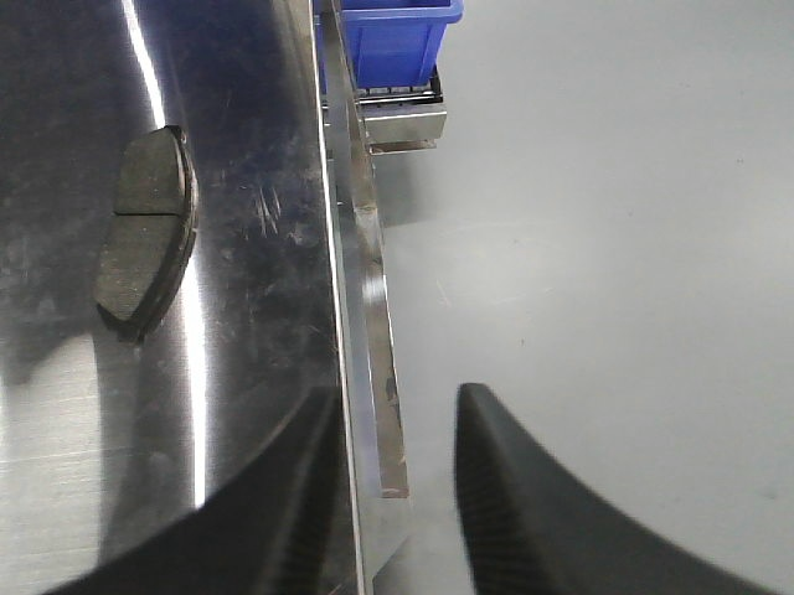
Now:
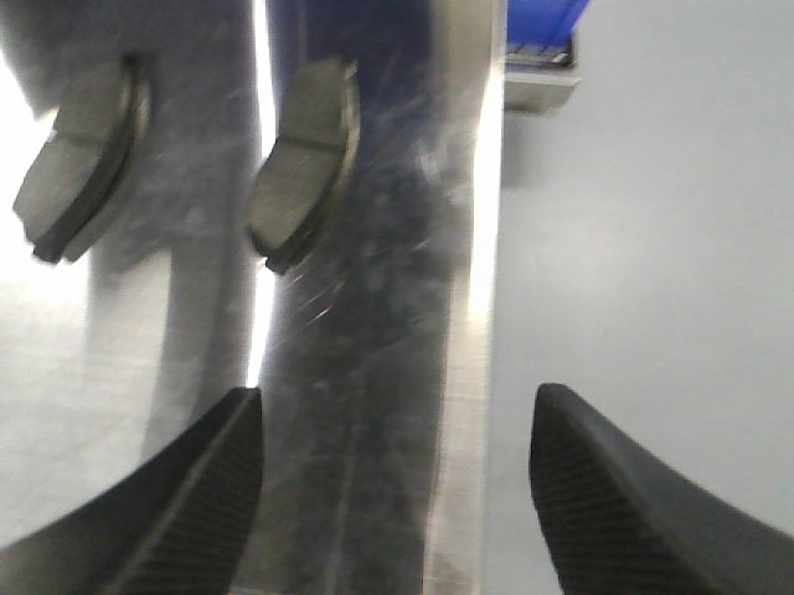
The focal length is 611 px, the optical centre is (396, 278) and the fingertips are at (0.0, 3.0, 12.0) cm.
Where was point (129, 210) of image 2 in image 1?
out of view
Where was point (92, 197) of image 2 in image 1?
out of view
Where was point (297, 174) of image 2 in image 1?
[138, 245]
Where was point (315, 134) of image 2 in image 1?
[151, 203]
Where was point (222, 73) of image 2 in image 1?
[58, 163]
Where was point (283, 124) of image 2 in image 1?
[119, 200]
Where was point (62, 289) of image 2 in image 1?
out of view
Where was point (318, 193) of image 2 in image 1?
[161, 260]
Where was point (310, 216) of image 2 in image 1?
[156, 282]
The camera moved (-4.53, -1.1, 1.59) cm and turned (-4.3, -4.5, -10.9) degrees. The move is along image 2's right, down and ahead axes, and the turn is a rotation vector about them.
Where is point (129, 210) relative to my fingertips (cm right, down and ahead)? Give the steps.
In image 1: out of view, so can't triangulate
Estimated depth ~ 28.8 cm
Right of the camera = (x - centre x) * depth / focal length = (129 - 396) * 28.8 / 611 = -12.6 cm
Down from the camera = (y - centre y) * depth / focal length = (210 - 278) * 28.8 / 611 = -3.2 cm
Offset = (right, down, depth) - fingertips = (-12.6, -3.2, 28.8) - (0.0, 3.0, 12.0) = (-12.6, -6.2, 16.8) cm
Is that point where the fingertips would close? no
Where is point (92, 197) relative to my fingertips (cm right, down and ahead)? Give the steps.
In image 1: out of view, so can't triangulate
Estimated depth ~ 28.5 cm
Right of the camera = (x - centre x) * depth / focal length = (92 - 396) * 28.5 / 611 = -14.2 cm
Down from the camera = (y - centre y) * depth / focal length = (197 - 278) * 28.5 / 611 = -3.8 cm
Offset = (right, down, depth) - fingertips = (-14.2, -3.8, 28.5) - (0.0, 3.0, 12.0) = (-14.2, -6.8, 16.5) cm
Is that point where the fingertips would close? no
